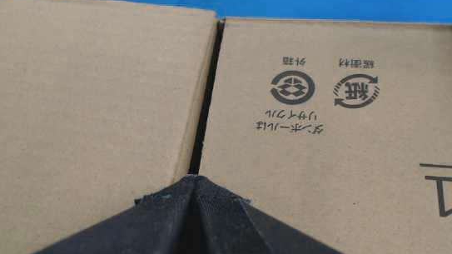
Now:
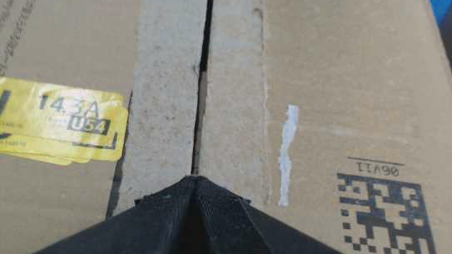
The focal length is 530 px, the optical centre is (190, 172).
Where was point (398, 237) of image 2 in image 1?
out of view
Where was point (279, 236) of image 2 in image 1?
on the gripper
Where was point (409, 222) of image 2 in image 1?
out of view
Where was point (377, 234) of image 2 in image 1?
out of view
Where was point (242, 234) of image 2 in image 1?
on the gripper
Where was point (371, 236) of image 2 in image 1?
out of view
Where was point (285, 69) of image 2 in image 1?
out of view
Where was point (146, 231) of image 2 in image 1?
on the gripper
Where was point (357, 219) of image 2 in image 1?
out of view
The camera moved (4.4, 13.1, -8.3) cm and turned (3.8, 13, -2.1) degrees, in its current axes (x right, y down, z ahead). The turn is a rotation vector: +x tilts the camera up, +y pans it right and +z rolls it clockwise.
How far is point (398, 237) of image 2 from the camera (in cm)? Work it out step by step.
Match in image 1: out of view, so can't triangulate
Depth ≈ 15.8 cm
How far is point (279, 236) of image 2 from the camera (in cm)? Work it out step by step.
Match in image 1: it moves with the camera, so can't triangulate
Depth ≈ 9.2 cm
